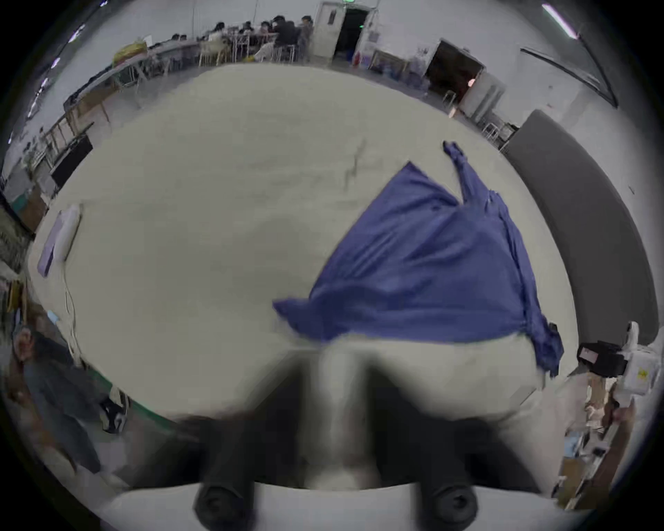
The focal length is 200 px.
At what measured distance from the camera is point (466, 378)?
7.70 inches

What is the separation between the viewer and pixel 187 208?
0.704 ft

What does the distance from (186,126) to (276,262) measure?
439 millimetres

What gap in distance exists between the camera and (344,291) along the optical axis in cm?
20.5

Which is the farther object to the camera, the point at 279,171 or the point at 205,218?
the point at 279,171

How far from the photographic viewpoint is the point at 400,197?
0.297m

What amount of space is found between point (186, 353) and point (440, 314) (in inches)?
11.45

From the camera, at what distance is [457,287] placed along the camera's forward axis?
0.245m

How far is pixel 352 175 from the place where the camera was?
1.002ft

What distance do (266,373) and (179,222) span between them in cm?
21.3

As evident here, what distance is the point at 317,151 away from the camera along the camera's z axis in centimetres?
31.7

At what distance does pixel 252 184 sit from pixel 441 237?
0.293 metres

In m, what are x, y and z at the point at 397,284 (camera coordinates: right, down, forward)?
(0.074, 0.021, 0.218)

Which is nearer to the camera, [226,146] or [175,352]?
[175,352]

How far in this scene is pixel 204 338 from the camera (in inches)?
6.25

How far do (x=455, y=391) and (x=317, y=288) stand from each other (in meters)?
0.221

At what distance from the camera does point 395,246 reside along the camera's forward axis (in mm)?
247

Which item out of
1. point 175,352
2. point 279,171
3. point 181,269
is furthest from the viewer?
point 279,171

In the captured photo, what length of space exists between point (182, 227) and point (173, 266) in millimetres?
55

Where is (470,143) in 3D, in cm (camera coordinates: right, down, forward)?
(63.8, -56.5, 64.8)

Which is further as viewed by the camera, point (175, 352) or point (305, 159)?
point (305, 159)

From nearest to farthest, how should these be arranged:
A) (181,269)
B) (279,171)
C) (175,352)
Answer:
1. (175,352)
2. (181,269)
3. (279,171)

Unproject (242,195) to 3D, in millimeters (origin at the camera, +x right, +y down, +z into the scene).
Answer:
(-123, -97, 241)
